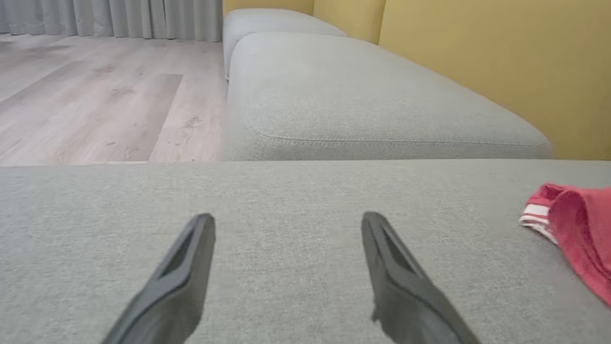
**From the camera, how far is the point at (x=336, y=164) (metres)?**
Somewhere near 0.389 m.

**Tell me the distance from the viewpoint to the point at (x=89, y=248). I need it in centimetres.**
I'd say 22.2 cm.

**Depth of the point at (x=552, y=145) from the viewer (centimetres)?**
Close to 66.9 cm.

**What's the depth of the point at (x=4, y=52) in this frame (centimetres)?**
Maybe 238.9 cm.

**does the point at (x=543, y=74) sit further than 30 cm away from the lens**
Yes.

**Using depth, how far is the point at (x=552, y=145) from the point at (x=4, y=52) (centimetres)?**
Roughly 308.4 cm in a straight line.

